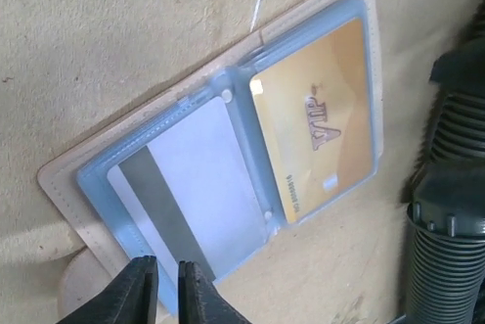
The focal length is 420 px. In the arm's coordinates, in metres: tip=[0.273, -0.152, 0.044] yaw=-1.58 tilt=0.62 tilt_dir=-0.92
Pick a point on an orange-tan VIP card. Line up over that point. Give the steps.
Orange-tan VIP card: at (311, 92)
Going straight down, the gripper lands at: (134, 227)
Error right in the picture ≈ 0.080 m
Error up in the picture ≈ 0.048 m
Picture right, in the arm's axes = (cos(yaw), sin(yaw)) = (cos(-1.58), sin(-1.58)) = (-0.009, -1.000)
Picture up, in the arm's axes = (-sin(yaw), cos(yaw)) = (1.000, -0.009)
Move = error right * picture right + error up * picture up = 0.080 * (-0.009, -1.000) + 0.048 * (1.000, -0.009) = (0.047, -0.080) m
New position = tip + move = (0.273, -0.152) + (0.047, -0.080) = (0.320, -0.232) m
Length of the move = sqrt(0.047^2 + (-0.080)^2) = 0.093 m
Lined up before moving (within 0.02 m)? 0.093 >= 0.02, so no
